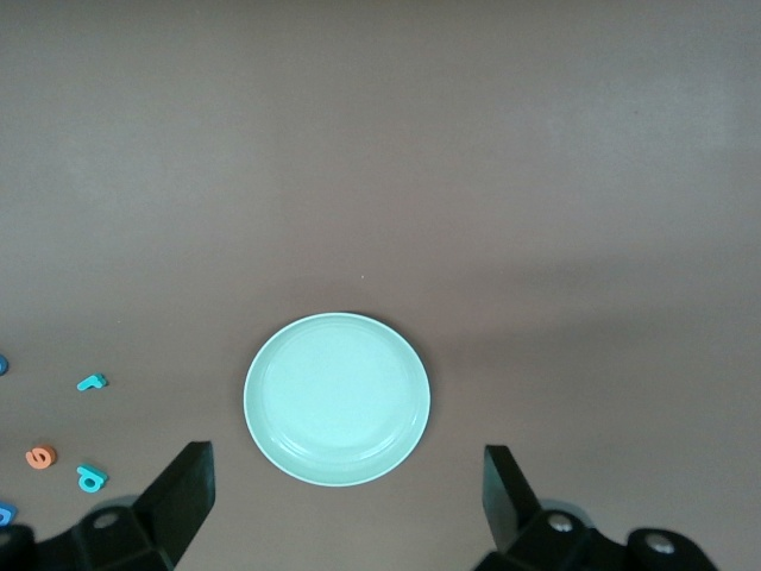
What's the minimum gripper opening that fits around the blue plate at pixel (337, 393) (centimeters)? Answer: Just about 19.8cm.
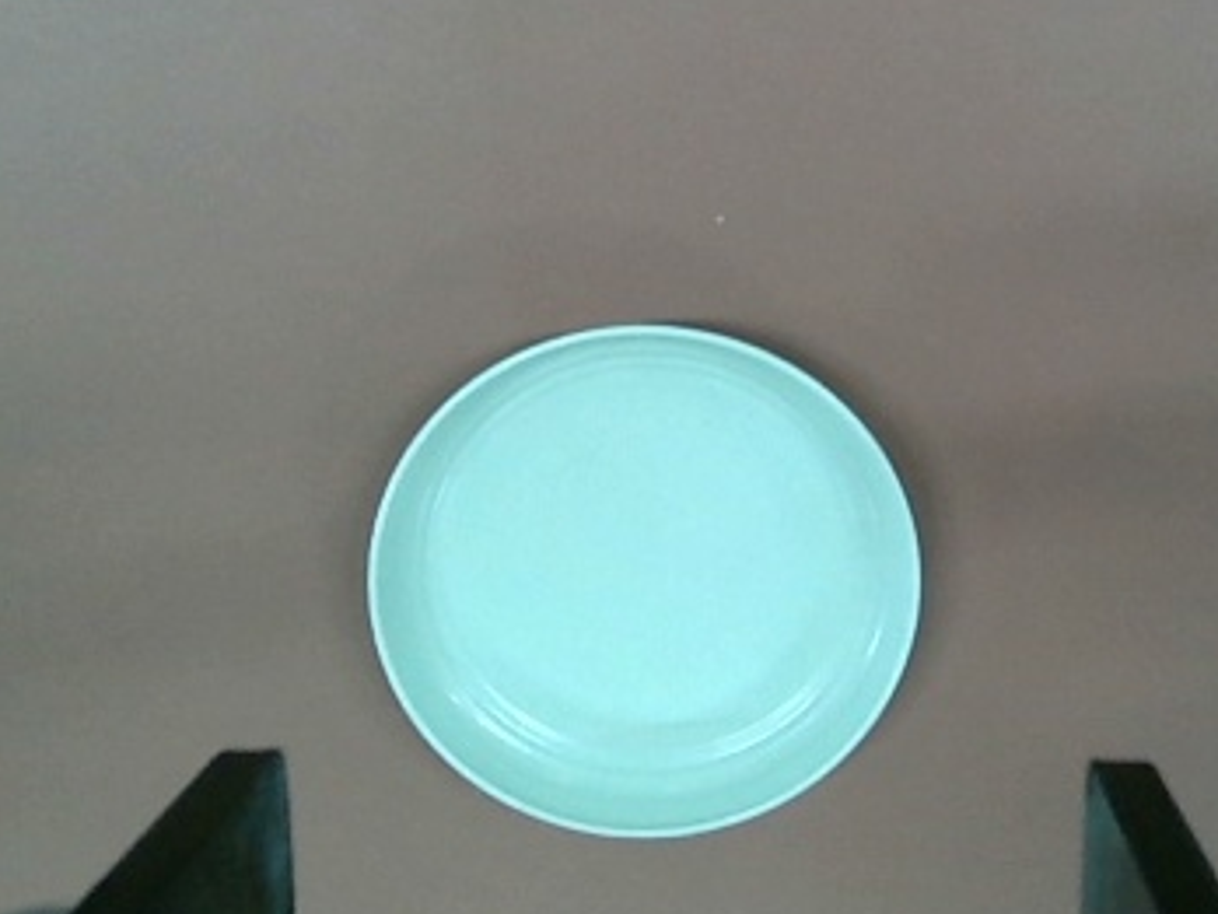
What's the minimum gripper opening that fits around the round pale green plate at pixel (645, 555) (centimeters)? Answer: Just about 19.7cm.
